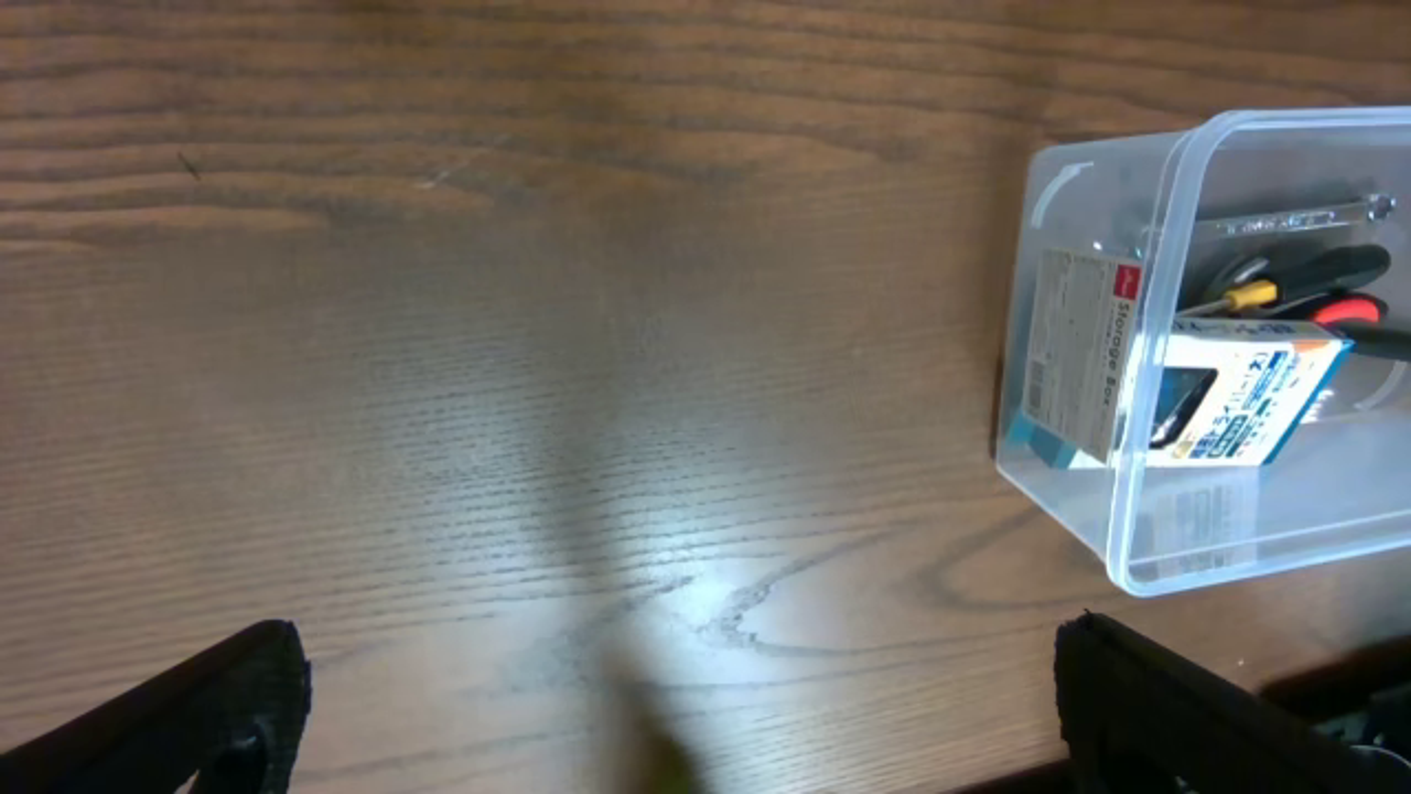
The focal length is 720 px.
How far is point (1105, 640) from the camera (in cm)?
8.3
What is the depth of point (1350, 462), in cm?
44.2
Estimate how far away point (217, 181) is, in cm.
25.0
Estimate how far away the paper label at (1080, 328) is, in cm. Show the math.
True size ≈ 7.9 cm
Edges: (1063, 437), (1093, 252)
Apparent size = √((1093 - 1063)² + (437 - 252)²) = 187 px
Depth = focal length × true size / apparent size = 720 × 7.9 / 187 = 30.4 cm
